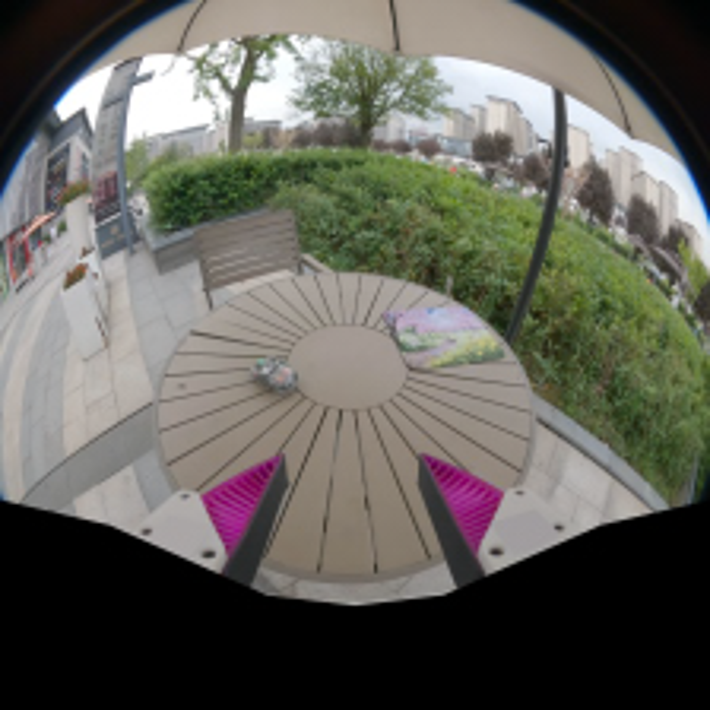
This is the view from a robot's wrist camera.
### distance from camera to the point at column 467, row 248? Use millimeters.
1768 mm.

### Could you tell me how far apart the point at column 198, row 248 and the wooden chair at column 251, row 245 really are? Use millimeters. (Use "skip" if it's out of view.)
258 mm.

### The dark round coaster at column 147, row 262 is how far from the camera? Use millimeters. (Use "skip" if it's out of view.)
skip

